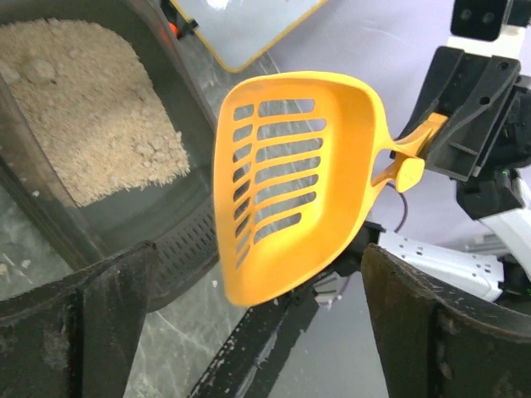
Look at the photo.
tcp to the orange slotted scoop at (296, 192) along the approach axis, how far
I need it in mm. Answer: The axial distance from the jaws to the orange slotted scoop at (296, 192) is 45 mm.
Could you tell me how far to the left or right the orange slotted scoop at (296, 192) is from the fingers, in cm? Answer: The lateral offset of the orange slotted scoop at (296, 192) from the gripper fingertips is 1.8 cm to the right.
